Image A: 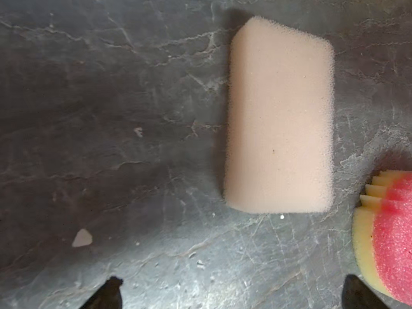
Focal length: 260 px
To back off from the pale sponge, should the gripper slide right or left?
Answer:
left
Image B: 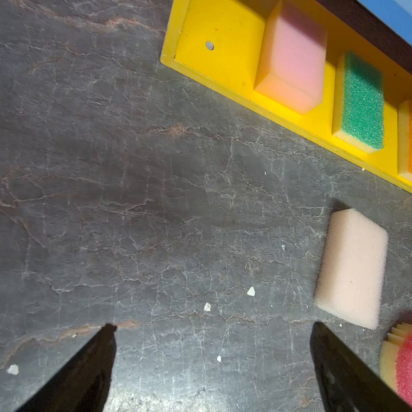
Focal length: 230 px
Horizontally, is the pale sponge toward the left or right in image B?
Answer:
right
